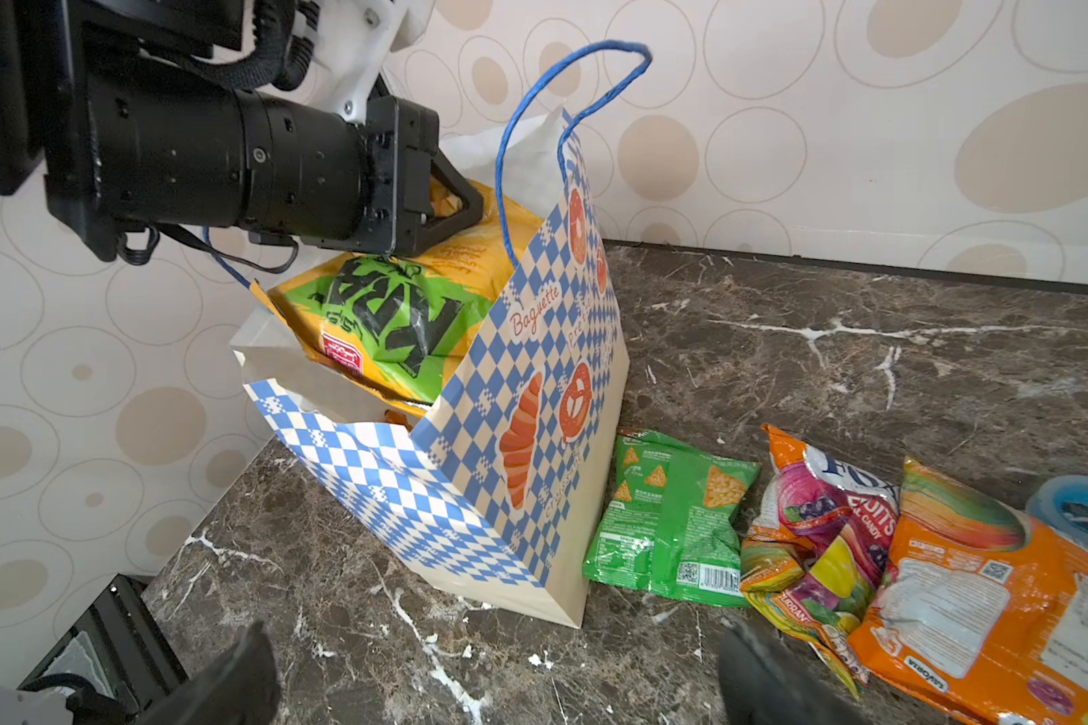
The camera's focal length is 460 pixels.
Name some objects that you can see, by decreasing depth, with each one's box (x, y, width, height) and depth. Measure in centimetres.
green snack bag: [583, 431, 176, 175]; 36.4 cm
purple yellow snack bag: [741, 425, 157, 269]; 34.0 cm
blue checkered paper bag: [245, 111, 383, 515]; 24.7 cm

